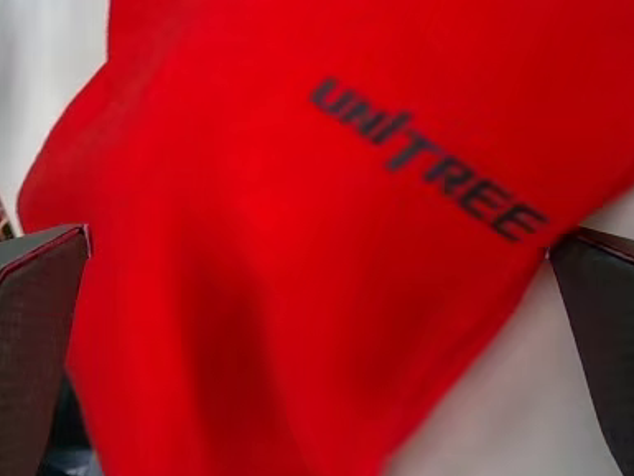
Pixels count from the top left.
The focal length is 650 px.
### Does pixel (473,392) fall at a range of less than 20cm from the camera? (yes/no)
Yes

### Is pixel (430,172) less than 4.4cm away from where the picture was taken? (yes/no)
No

### Tell me the distance from the viewpoint to pixel (289,254). Measure in centimeters. Reply in plain English.
Pixel (289,254) appears at a camera distance of 11.4cm.

### Using depth, how far is pixel (430,172) from pixel (122,32), in centimeters? Reply in plain English.
The segment joining pixel (430,172) and pixel (122,32) has a length of 12.1cm.

### What depth would a depth sensor at the camera report for pixel (122,32), in centimeters? Reply in plain English.
The image puts pixel (122,32) at a depth of 18.4cm.

